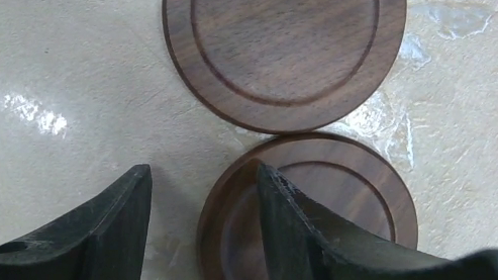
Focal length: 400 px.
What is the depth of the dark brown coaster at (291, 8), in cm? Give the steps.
Real size ≈ 9.0 cm
Opposite edges: (163, 8), (405, 8)
Size in the image = 405 - 163 = 242 px
Depth = focal length × real size / size in the image = 400 × 9.0 / 242 = 14.9 cm
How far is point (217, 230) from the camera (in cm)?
15.9
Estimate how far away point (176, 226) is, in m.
0.161
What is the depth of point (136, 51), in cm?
15.1
